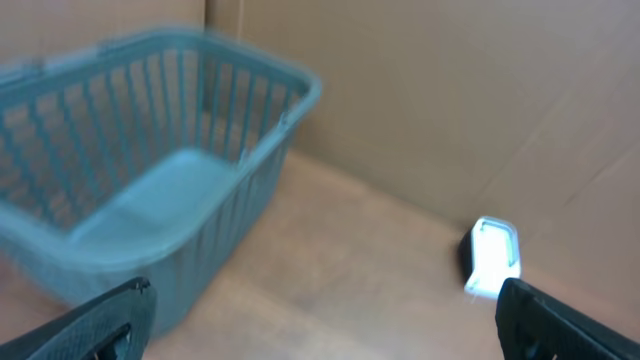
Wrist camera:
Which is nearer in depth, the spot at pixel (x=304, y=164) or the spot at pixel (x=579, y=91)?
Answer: spot at pixel (x=579, y=91)
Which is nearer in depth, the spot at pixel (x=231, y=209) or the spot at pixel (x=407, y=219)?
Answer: spot at pixel (x=231, y=209)
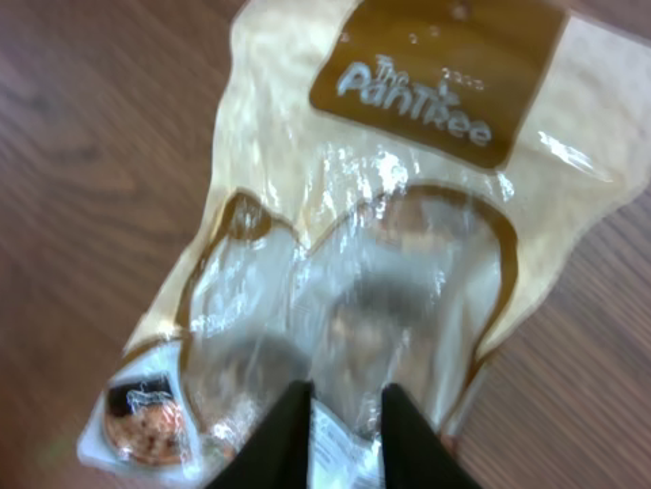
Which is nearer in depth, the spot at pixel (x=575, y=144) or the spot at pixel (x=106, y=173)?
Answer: spot at pixel (x=575, y=144)
